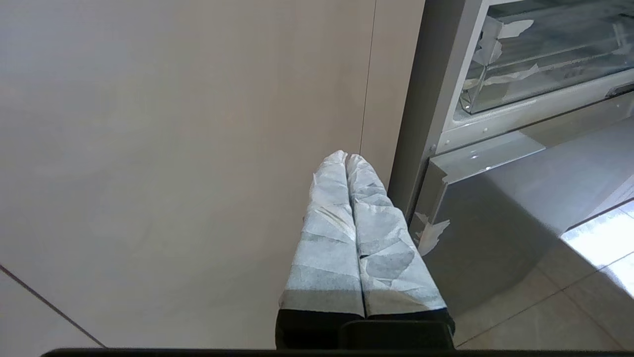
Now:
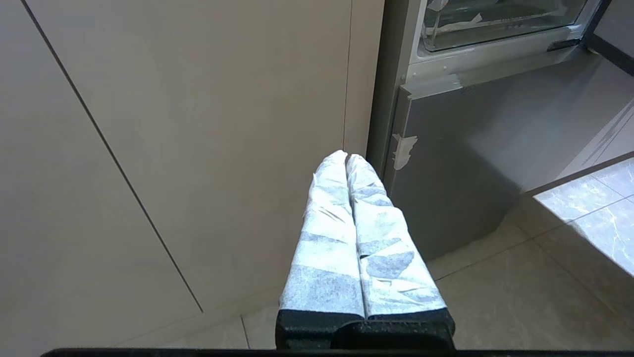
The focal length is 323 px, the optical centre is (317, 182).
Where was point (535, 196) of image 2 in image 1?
[561, 236]
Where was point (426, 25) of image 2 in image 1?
[468, 78]
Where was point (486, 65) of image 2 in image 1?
[535, 122]
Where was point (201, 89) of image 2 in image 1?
[150, 194]
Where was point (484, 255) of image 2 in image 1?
[509, 312]
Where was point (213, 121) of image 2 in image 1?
[173, 229]
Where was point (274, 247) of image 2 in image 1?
[266, 335]
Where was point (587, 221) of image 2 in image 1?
[621, 267]
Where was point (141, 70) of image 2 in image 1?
[45, 185]
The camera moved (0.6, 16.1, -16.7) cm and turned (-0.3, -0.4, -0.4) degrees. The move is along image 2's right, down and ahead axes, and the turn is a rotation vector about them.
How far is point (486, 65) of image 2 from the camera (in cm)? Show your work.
Same point in image 1: (535, 122)
Lens distortion: small
With the camera's turn undone = (535, 122) rotated by (0.3, 0.4, 0.4) degrees = (539, 121)
Shift in y = 121 - 65 = 56 px
Pixels from centre = 121 - 182 = -61 px
Depth = (focal length * move down - pixels from centre * move ahead) / shift = (323 * 16.1 - (-61) * (-16.7)) / 56 = (5200.3 - 1018.7) / 56 = 4181.6 / 56 = 74.7 cm
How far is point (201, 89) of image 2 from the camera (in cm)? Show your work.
Same point in image 1: (150, 194)
Lens distortion: small
With the camera's turn undone = (150, 194) rotated by (0.3, 0.4, 0.4) degrees = (153, 191)
Shift in y = 191 - 89 = 102 px
Pixels from centre = 191 - 182 = 9 px
Depth = (focal length * move down - pixels from centre * move ahead) / shift = (323 * 16.1 - 9 * (-16.7)) / 102 = (5200.3 - (-150.3)) / 102 = 5350.6 / 102 = 52.5 cm
